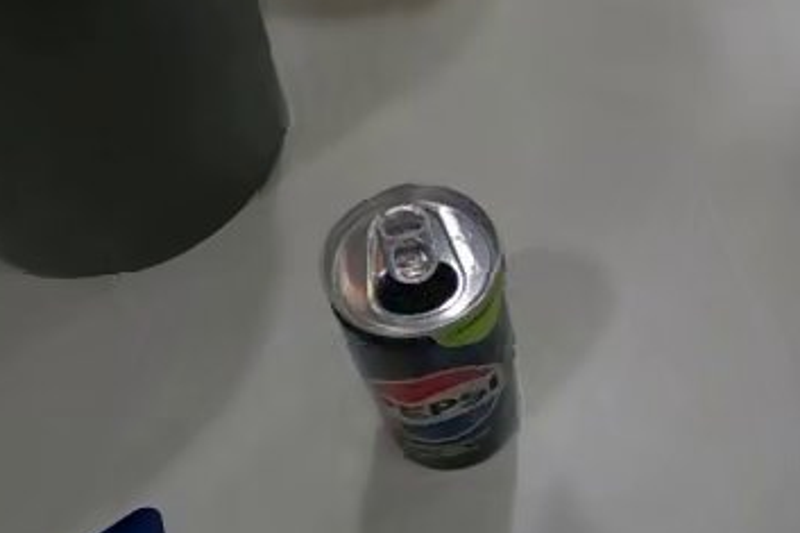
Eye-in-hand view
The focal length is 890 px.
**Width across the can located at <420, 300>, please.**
I'd estimate 4.8 cm.

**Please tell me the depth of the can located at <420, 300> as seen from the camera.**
Around 24.9 cm.

